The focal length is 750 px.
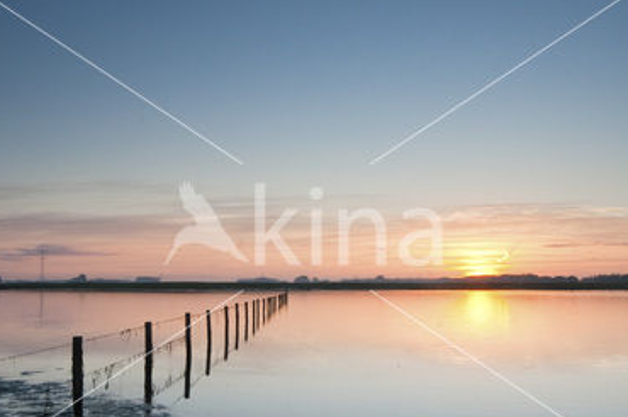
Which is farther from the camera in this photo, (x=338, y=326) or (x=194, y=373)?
(x=338, y=326)

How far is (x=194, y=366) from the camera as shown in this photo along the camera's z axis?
33.7 metres

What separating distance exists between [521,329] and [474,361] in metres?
23.4

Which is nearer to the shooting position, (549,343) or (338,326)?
(549,343)

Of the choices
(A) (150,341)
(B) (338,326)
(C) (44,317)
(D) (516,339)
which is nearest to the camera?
(A) (150,341)

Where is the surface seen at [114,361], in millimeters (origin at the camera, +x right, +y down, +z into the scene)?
(-9206, 7118, 34592)

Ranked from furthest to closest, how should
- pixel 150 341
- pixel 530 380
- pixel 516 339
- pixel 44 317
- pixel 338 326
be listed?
1. pixel 44 317
2. pixel 338 326
3. pixel 516 339
4. pixel 530 380
5. pixel 150 341

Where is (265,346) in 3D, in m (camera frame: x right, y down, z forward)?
(-2.87, 8.25, 44.59)

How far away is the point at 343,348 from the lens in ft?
141

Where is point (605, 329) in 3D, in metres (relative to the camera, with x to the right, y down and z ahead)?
(21.69, 9.09, 56.23)

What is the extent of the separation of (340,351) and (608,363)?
537 inches

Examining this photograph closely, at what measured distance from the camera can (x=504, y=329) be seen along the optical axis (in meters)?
58.9

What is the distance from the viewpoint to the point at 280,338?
50.3m

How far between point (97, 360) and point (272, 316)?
41091 mm

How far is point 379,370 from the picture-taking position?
33105 millimetres

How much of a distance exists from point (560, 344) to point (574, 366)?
1091 cm

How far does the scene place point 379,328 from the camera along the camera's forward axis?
5926 cm

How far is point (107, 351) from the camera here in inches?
1553

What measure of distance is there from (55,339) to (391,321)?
3157 cm

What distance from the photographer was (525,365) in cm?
3576

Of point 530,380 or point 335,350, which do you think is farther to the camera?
point 335,350

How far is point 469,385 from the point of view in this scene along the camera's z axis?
28687 mm

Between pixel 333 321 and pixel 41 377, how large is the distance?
41.1 m
